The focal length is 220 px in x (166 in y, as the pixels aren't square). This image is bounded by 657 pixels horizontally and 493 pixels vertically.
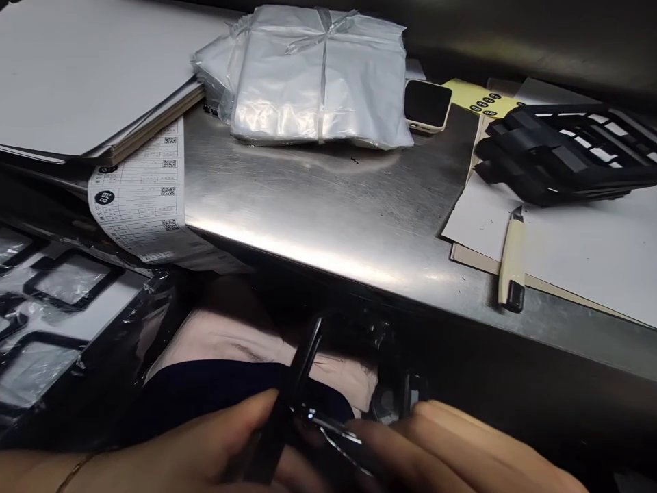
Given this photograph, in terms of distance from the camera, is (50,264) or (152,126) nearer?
(152,126)

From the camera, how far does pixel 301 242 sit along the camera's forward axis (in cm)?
21.0

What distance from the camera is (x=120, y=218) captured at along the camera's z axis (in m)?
0.167

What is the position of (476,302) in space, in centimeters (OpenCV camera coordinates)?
(12.5, 6.6, 23.9)

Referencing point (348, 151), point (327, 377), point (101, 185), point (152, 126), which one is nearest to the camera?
point (101, 185)

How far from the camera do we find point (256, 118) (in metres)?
0.234

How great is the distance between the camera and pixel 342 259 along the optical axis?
0.215 m

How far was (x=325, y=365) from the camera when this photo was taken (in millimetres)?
407

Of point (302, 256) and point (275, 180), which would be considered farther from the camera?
point (275, 180)

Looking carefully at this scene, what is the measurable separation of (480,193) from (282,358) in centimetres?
42.7

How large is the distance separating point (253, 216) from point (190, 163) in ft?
0.388

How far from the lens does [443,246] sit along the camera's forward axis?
256 millimetres

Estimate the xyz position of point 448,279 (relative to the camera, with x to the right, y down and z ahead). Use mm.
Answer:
(105, 40, 240)

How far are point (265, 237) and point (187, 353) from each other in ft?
1.073

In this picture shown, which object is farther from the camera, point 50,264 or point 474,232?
point 50,264

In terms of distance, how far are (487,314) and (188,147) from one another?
379 millimetres

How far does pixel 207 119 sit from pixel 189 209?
0.185m

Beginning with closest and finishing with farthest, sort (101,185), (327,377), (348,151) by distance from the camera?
(101,185)
(348,151)
(327,377)

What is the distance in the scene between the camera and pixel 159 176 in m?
0.190

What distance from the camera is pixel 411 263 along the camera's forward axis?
0.774 feet

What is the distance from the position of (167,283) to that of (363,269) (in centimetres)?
27.6

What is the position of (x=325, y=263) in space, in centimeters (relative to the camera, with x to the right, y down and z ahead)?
(-0.4, 2.1, 20.9)

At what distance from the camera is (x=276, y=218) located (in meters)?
0.213
